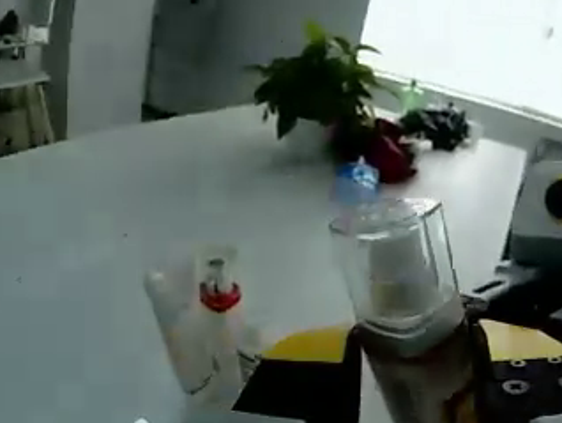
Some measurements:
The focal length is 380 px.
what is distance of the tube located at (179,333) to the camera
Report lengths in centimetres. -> ~32.3cm.
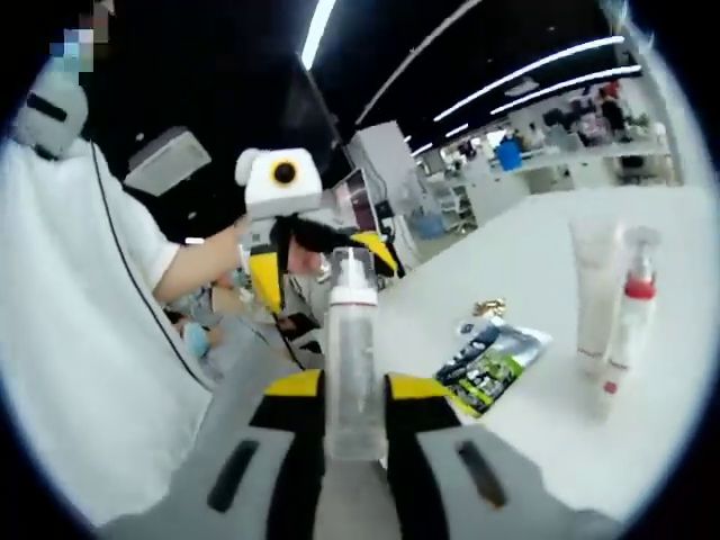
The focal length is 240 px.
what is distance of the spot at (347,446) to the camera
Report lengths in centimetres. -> ~8.7cm.
